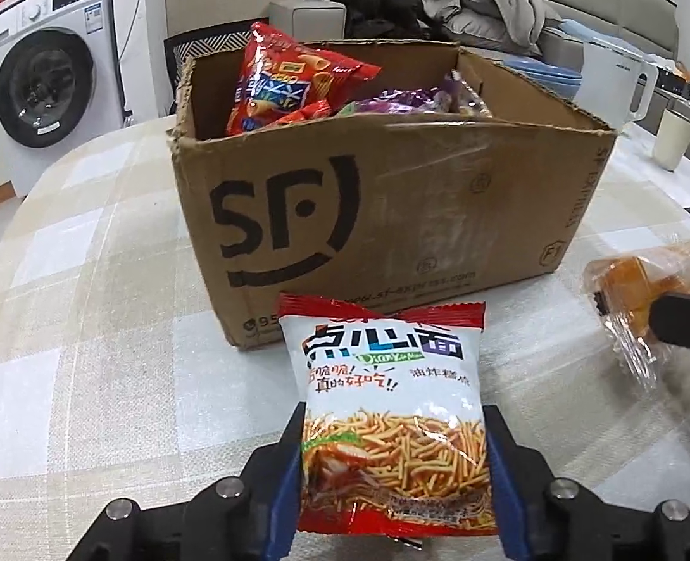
Which has the larger depth value, the snack bag located at [392, 422] or the point at [150, 363]?
Options: the snack bag located at [392, 422] | the point at [150, 363]
Answer:
the point at [150, 363]
Estimate the distance from the camera to the point at [556, 292].
Options: 20 inches | 9 inches | 93 inches | 43 inches
Answer:
9 inches
farther from camera: the point at [282, 21] than the point at [328, 546]?
Options: No | Yes
Answer:
Yes
Which is more close to camera, the point at [504, 79] or the point at [645, 501]?
Options: the point at [504, 79] | the point at [645, 501]
Answer:
the point at [645, 501]
In the actual world, the snack bag located at [392, 422] is how far from the point at [504, 79]?
Options: 5 inches | 11 inches | 2 inches | 24 inches
Answer:
11 inches
Tell me how far into the scene the point at [574, 273] sits, measured from the camera.
Options: 39 inches | 10 inches | 19 inches | 5 inches
Answer:
10 inches
I'm wondering how far the point at [556, 292] is from the point at [282, 21].
Options: 122 inches | 72 inches
Answer:
72 inches
